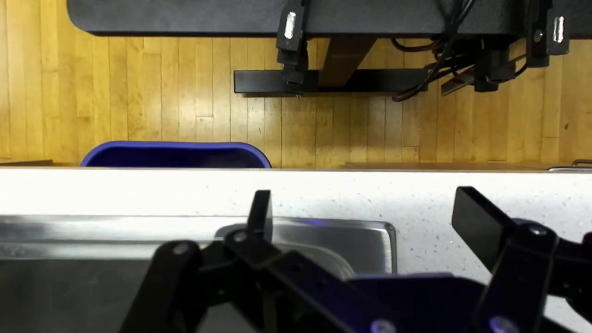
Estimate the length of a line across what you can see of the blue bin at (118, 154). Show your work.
Real span ≈ 34.8 cm
Edges: (88, 153), (265, 155)
Span in pixels = √((265 - 88)² + (155 - 153)²) = 177 px
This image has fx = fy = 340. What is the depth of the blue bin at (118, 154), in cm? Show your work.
Distance from the camera = focal length · real span / span in pixels = 340 · 34.8 / 177 = 66.8 cm
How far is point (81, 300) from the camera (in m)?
0.427
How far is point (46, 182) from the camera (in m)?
0.293
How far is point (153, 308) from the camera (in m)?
0.081
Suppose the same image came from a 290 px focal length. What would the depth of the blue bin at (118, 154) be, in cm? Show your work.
Distance from the camera = focal length · real span / span in pixels = 290 · 34.8 / 177 = 57.0 cm
